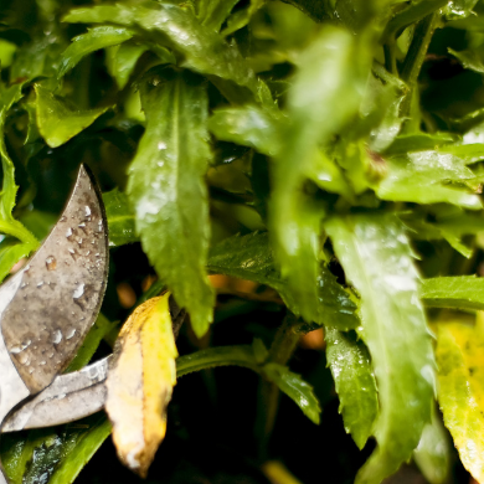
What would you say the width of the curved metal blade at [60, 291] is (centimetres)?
2.2 cm
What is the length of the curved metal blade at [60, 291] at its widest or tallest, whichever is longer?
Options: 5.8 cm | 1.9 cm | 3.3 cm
5.8 cm
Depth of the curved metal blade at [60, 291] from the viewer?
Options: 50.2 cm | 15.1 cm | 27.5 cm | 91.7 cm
27.5 cm
